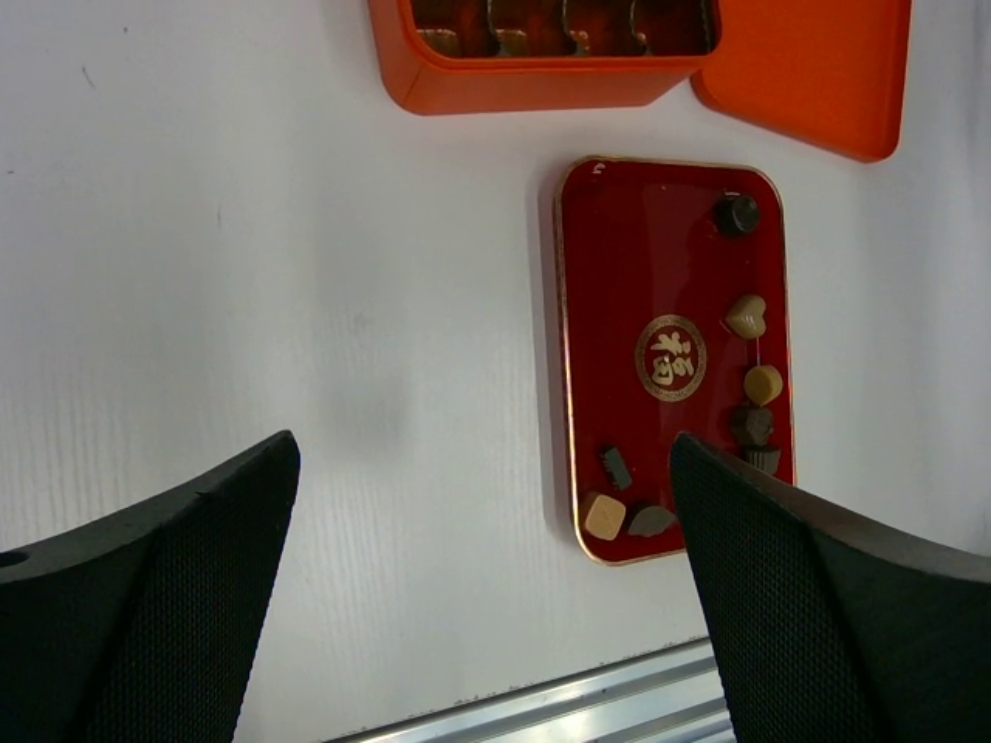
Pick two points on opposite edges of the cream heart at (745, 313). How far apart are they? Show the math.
Physical size ≈ 2.9 cm
Edges: (745, 296), (745, 339)
Size in the image = 339 - 296 = 43 px
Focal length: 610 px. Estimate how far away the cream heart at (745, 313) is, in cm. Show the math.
Depth = focal length · physical size / size in the image = 610 · 2.9 / 43 = 41.1 cm
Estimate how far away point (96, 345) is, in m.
0.277
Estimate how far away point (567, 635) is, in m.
0.365
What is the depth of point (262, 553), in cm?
12.6
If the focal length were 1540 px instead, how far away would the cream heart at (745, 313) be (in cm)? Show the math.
Depth = focal length · physical size / size in the image = 1540 · 2.9 / 43 = 103.9 cm
